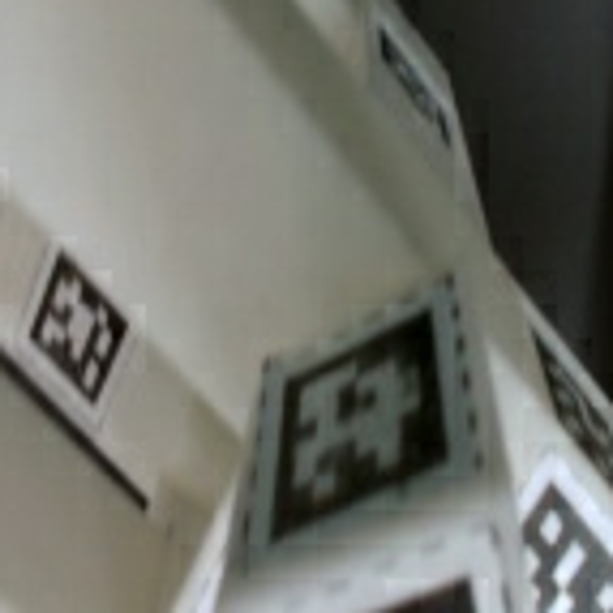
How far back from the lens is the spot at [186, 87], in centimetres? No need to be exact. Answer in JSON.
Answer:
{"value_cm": 9}
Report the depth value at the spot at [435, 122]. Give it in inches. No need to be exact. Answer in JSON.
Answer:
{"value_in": 5}
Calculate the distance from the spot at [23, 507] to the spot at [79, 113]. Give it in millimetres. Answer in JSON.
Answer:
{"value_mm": 56}
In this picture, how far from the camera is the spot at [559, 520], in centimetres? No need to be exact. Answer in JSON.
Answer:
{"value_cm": 10}
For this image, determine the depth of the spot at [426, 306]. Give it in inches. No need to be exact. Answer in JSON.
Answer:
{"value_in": 3}
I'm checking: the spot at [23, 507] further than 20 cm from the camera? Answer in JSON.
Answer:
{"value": false}
